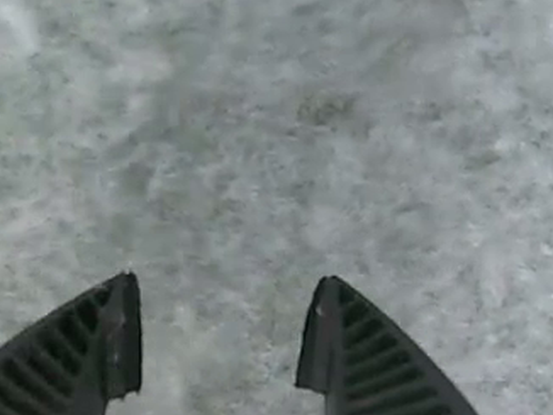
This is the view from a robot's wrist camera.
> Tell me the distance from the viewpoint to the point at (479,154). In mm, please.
It's about 164mm away.
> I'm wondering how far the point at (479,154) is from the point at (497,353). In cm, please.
About 4.2cm apart.
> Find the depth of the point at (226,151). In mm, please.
I'd estimate 154mm.
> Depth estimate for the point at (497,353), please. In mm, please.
The camera is 170mm from the point at (497,353).
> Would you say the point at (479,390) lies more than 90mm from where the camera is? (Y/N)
Y
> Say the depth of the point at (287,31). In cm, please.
15.4cm, roughly.
